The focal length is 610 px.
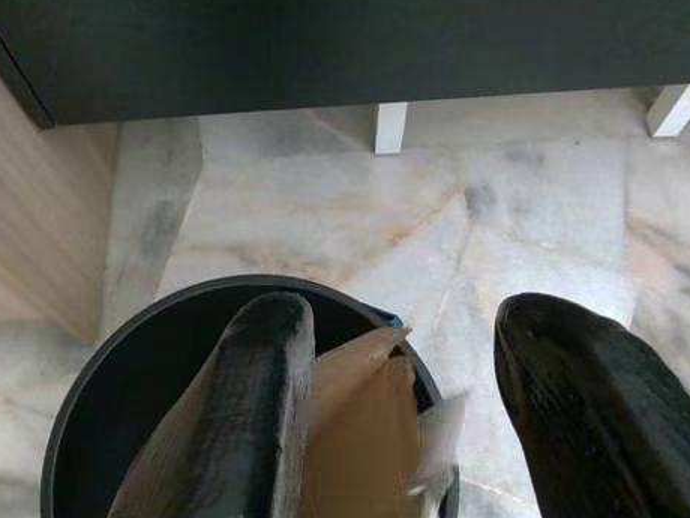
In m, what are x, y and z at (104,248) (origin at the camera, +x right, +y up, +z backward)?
(-0.320, 0.014, -0.790)

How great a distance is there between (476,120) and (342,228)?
0.262 metres

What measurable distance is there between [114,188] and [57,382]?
27.9cm

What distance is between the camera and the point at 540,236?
82.0 cm

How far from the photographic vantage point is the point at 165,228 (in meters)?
0.819

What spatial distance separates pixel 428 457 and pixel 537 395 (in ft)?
1.064

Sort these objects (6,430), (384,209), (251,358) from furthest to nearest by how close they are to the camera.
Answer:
1. (384,209)
2. (6,430)
3. (251,358)

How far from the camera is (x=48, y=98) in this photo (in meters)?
0.564

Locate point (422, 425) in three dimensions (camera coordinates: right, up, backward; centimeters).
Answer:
(5.1, -11.1, -40.6)

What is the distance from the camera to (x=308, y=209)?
83.5cm

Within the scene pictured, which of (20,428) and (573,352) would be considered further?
(20,428)

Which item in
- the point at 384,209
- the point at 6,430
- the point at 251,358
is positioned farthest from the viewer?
the point at 384,209

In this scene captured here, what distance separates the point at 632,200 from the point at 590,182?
60 mm

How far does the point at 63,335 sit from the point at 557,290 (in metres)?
0.630

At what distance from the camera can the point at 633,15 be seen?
21.04 inches

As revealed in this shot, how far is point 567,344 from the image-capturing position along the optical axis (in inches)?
2.99

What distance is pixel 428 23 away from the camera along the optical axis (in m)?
0.518

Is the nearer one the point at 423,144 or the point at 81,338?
the point at 81,338

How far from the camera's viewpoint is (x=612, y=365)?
7.0 centimetres

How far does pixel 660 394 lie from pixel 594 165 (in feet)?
2.866

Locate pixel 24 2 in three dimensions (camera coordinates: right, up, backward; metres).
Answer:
(-0.249, 0.199, -0.463)

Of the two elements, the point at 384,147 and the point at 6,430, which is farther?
the point at 384,147

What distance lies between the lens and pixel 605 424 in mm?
66
